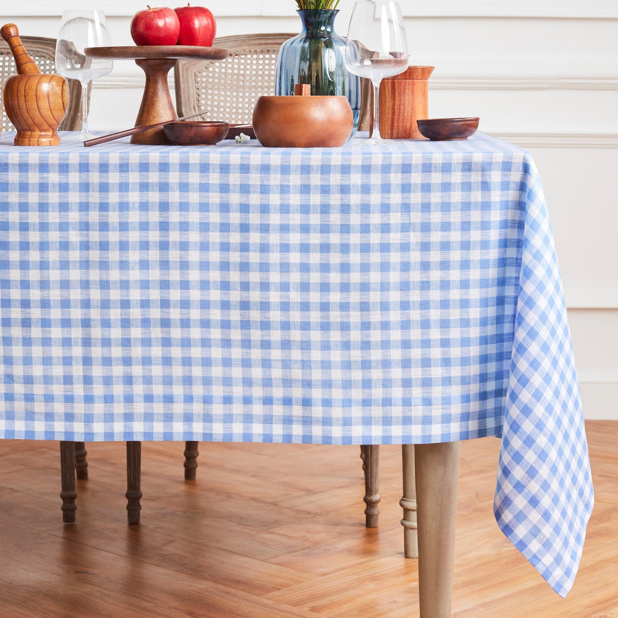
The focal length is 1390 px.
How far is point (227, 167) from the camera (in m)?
1.93
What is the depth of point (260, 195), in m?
1.93
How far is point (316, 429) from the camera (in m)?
1.97
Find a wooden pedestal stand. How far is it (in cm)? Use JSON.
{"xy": [157, 80], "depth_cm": 224.2}
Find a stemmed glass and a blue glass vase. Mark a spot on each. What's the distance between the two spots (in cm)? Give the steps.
Stemmed glass: at (377, 48), depth ≈ 214.6 cm
Blue glass vase: at (318, 61), depth ≈ 232.7 cm
Offset across the image ≈ 8.6 cm
Depth offset = 232.7 − 214.6 = 18.1 cm
Distance = √(offset across the image² + depth offset²) = √(8.6² + 18.1²) = 20.0 cm
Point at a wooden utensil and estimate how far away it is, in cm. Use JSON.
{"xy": [136, 130], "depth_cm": 214.1}
